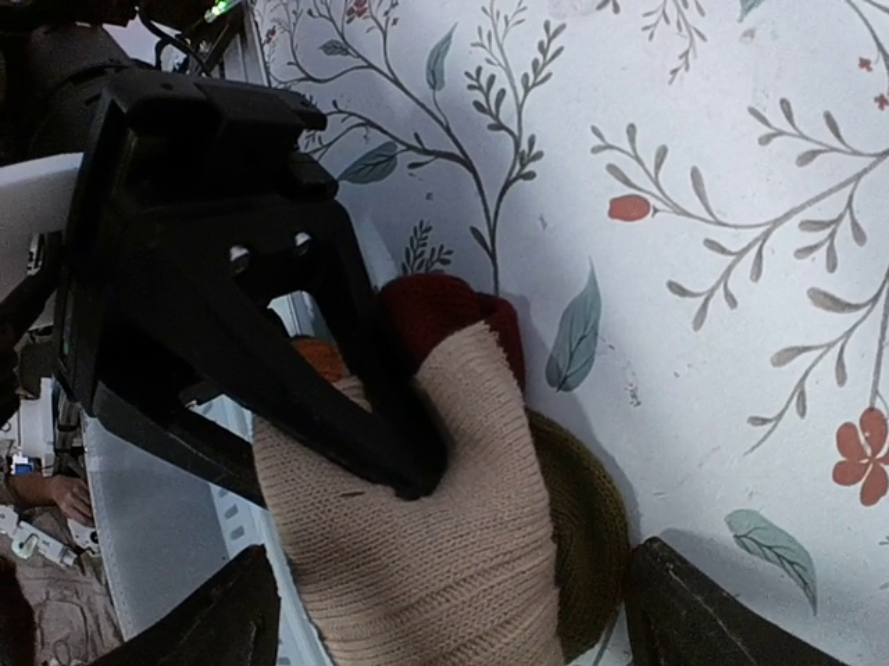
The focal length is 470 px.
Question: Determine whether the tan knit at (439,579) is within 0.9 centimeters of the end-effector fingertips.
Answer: No

